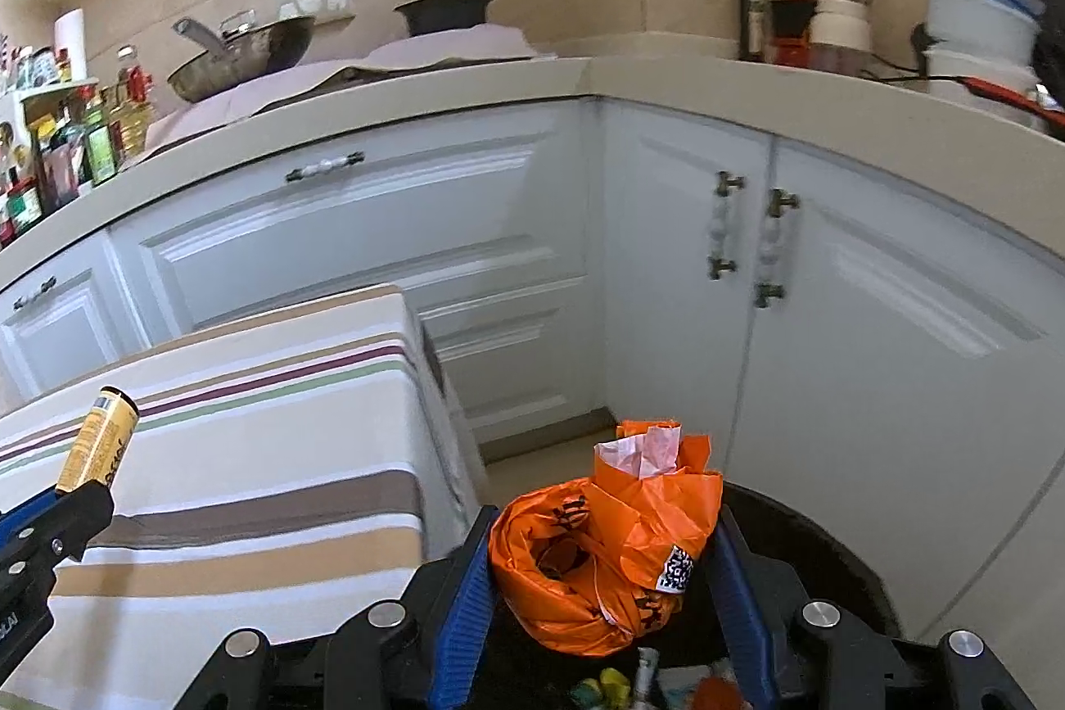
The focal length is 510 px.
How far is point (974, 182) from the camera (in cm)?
21.8
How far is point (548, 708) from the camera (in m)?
0.346
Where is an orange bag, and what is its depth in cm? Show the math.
Pixel: (593, 561)
Edge pixels: (584, 478), (665, 622)
Apparent size = √((665 − 584)² + (622 − 478)²) = 165 px
Physical size ≈ 3.5 cm
Depth = focal length × physical size / apparent size = 510 × 3.5 / 165 = 10.8 cm
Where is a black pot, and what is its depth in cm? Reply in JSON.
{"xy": [448, 11], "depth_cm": 69.7}
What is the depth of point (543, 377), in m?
0.969
